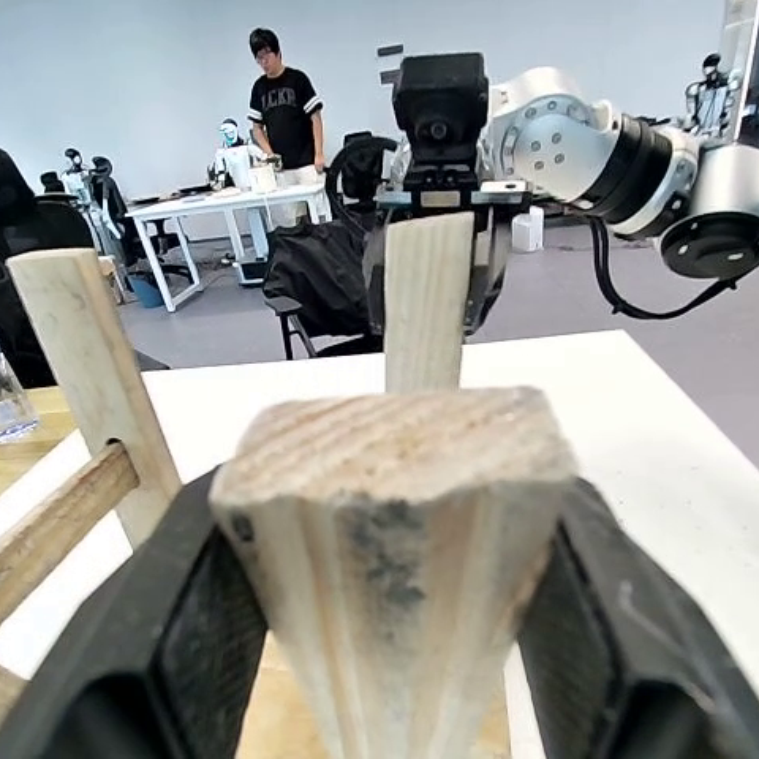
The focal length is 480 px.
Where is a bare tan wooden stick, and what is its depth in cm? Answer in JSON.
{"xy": [71, 312], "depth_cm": 16.0}
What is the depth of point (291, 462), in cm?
6.5
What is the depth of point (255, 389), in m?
0.580
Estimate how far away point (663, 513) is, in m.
0.350
